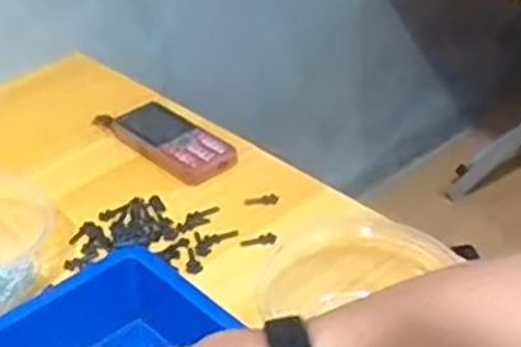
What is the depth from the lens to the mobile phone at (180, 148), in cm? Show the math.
Opposite edges: (125, 112), (221, 172)
True span parallel to the image plane ≈ 10.8 cm
Span in the image = √((221 − 125)² + (172 − 112)²) = 113 px
Focal length ≈ 770 px
Distance = focal length × true span ÷ span in the image = 770 × 10.8 ÷ 113 = 73.6 cm
